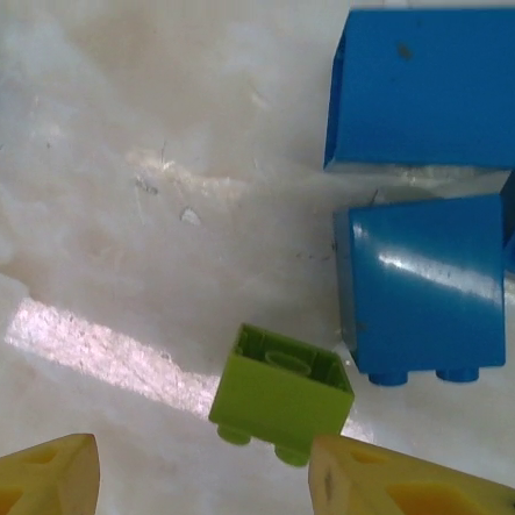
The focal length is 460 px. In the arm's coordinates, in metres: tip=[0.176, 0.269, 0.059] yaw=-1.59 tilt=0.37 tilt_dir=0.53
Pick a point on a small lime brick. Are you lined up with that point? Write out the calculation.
Small lime brick: pixel (283, 402)
Where the gripper would land: (220, 416)
Offset right in the picture ≈ 0.016 m
Offset up in the picture ≈ 0.004 m
Picture right, in the arm's axes = (cos(yaw), sin(yaw)) = (cos(-1.59), sin(-1.59)) = (-0.019, -1.000)
Picture up, in the arm's axes = (-sin(yaw), cos(yaw)) = (1.000, -0.019)
Move = offset right × picture right + offset up × picture up = 0.016 × (-0.019, -1.000) + 0.004 × (1.000, -0.019) = (0.004, -0.016) m
New position = tip + move = (0.176, 0.269) + (0.004, -0.016) = (0.180, 0.253) m
Length of the move = √(0.004² + (-0.016)²) = 0.016 m
Lined up (within 0.02 m)? 0.016 < 0.02, so yes
